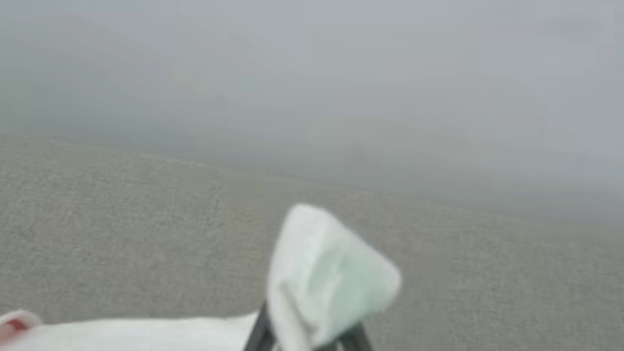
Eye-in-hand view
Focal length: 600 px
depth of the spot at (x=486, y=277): 36 cm
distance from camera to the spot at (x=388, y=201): 40 cm
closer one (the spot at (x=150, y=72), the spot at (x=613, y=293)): the spot at (x=613, y=293)
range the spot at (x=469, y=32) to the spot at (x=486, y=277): 19 cm
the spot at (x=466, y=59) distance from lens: 48 cm
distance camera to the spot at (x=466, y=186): 57 cm
